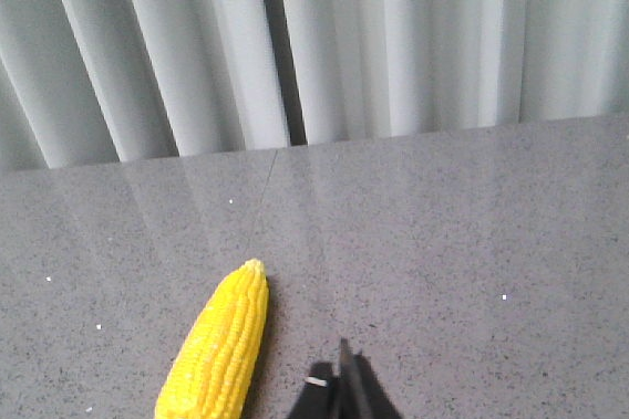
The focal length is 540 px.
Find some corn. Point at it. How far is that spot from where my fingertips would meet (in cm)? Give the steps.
Where the fingertips would meet: at (346, 401), depth ≈ 11.7 cm
Corn: at (204, 393), depth ≈ 32.7 cm
Forward = object depth - fingertip depth = 32.7 - 11.7 = 21.0 cm
Right of the fingertips ≈ -7.9 cm
Down from the fingertips ≈ 5.2 cm
Straight-line distance = sqrt(forward^2 + right^2 + down^2) = sqrt(21.0^2 + (-7.9)^2 + 5.2^2) = 23.0 cm
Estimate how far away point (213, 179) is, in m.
0.67
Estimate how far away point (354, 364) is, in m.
0.11
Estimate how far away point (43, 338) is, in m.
0.46
